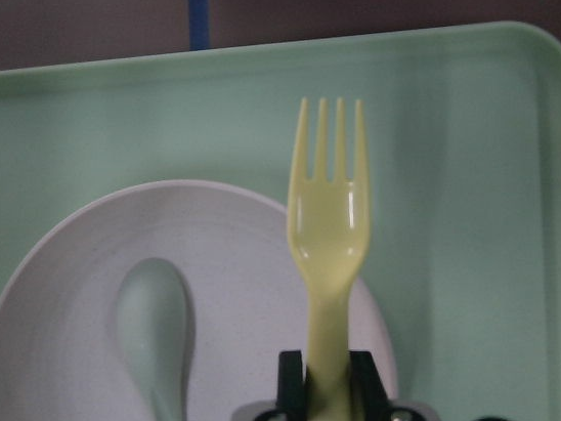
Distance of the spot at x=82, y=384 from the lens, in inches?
9.8 inches
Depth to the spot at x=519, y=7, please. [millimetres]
228 millimetres
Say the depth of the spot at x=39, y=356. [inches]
9.6 inches
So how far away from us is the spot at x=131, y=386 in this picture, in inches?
9.8 inches
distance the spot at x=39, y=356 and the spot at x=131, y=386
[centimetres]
4.9 centimetres
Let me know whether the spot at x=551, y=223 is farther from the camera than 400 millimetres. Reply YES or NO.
NO
